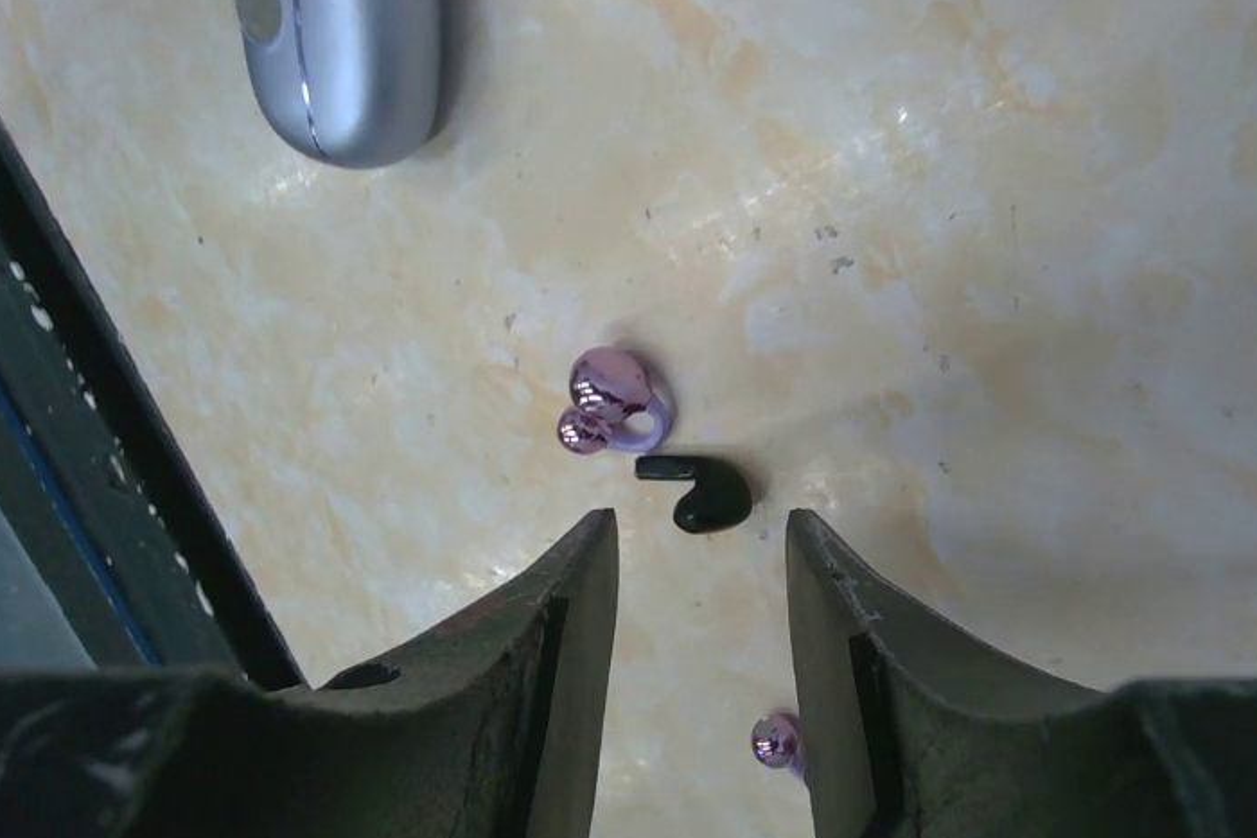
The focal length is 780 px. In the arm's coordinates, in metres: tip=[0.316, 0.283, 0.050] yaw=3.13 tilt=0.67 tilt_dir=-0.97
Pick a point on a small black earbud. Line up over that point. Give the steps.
Small black earbud: at (713, 508)
Spot straight below the gripper: (766, 468)
Offset right in the picture ≈ -0.010 m
Offset up in the picture ≈ -0.008 m
Picture right, in the arm's axes = (cos(yaw), sin(yaw)) = (cos(3.13), sin(3.13)) = (-1.000, 0.012)
Picture up, in the arm's axes = (-sin(yaw), cos(yaw)) = (-0.012, -1.000)
Move = offset right × picture right + offset up × picture up = -0.010 × (-1.000, 0.012) + (-0.008) × (-0.012, -1.000) = (0.010, 0.008) m
Target = tip + move = (0.316, 0.283) + (0.010, 0.008) = (0.326, 0.291) m
Length of the move = √(0.010² + 0.008²) = 0.013 m
Lined up before moving (within 0.02 m)? 0.013 < 0.02, so yes
